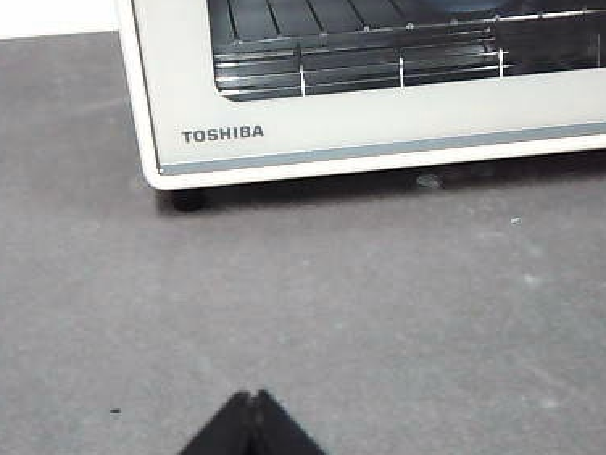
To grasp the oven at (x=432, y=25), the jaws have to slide right.
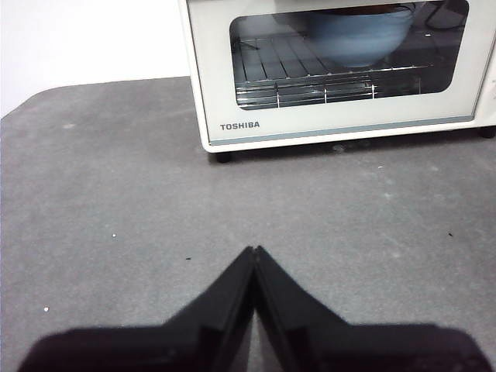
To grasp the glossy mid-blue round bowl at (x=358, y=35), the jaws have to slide right.
